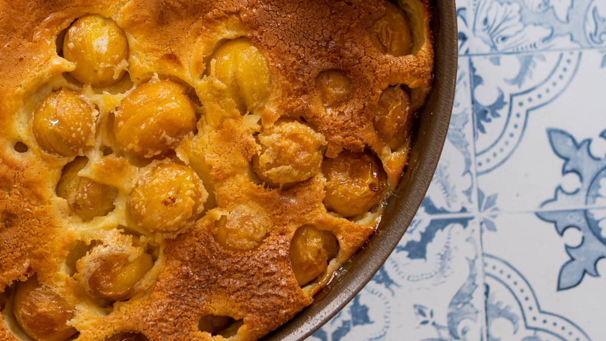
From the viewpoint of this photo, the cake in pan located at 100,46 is 13.7 inches away.
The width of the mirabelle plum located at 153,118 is 1.2 inches.
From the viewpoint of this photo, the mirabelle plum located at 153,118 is 13.7 inches away.
